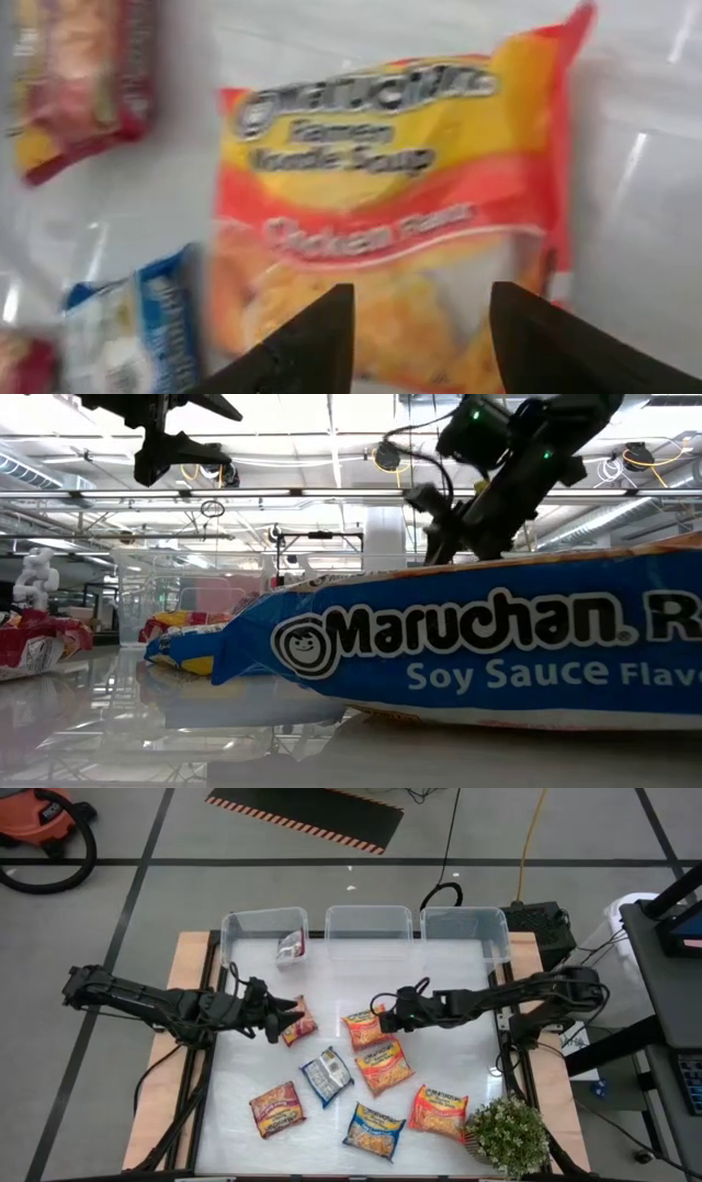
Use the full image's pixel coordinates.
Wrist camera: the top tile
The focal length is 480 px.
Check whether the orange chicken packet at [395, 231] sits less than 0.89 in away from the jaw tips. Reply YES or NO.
NO
